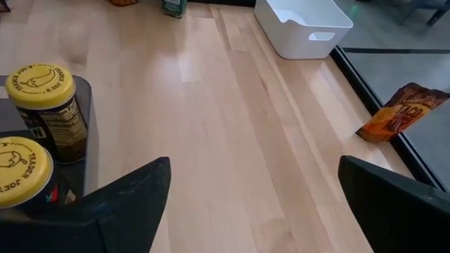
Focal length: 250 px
Q1. If someone pokes the right side of the taco seasoning packet seen at 415,99 from the camera's perspective, does it slide farther or closer with respect to the yellow-lidded spice jar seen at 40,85?
A1. closer

Q2. With x increasing toward the image's left edge, which of the yellow lid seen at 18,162 or the taco seasoning packet seen at 415,99 has the larger x?
A2. the yellow lid

Q3. With pixel x growing to the right, is the yellow lid's x-coordinate smaller or larger than the gripper's in the camera image?
A3. smaller

Q4. Dragging the yellow-lidded spice jar to the left in the image: toward the centre or away from the centre?
A4. away from the centre

Q5. Sorting by position in the frame with the lowest in the image listed first, which of the yellow lid or the taco seasoning packet seen at 415,99 comes first?
A5. the yellow lid

